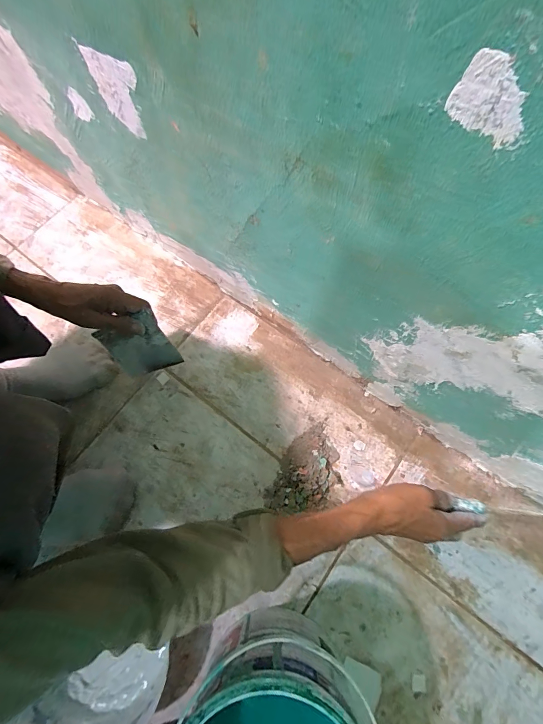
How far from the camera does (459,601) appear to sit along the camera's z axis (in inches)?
17.42

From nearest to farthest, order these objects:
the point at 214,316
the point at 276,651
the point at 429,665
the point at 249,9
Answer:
the point at 249,9 < the point at 276,651 < the point at 429,665 < the point at 214,316

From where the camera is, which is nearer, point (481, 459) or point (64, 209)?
point (481, 459)

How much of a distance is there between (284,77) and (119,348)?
0.402m

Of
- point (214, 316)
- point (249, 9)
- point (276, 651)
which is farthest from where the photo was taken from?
point (214, 316)

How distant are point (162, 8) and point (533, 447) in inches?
20.57

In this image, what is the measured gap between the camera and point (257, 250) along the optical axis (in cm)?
42.4

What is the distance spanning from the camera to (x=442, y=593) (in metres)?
0.447

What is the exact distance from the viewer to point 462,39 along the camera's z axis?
0.145m

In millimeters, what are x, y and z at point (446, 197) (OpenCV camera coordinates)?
(110, -104, 209)

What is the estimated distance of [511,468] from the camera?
435 mm

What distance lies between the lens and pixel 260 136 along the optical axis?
0.270m

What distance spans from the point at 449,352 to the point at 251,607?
415mm

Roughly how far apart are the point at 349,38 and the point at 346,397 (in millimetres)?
438

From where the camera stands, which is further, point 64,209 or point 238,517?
point 64,209

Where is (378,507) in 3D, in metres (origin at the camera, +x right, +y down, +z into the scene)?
(0.117, 0.158, 0.360)

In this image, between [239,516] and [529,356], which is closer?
[529,356]

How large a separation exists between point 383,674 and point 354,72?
610mm

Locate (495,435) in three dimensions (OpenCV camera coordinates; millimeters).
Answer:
(273, 90, 403)

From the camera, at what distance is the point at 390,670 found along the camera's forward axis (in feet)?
1.375

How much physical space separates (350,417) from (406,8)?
0.457 metres

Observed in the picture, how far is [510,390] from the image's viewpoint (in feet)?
1.036

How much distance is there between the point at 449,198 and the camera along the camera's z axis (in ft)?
0.683
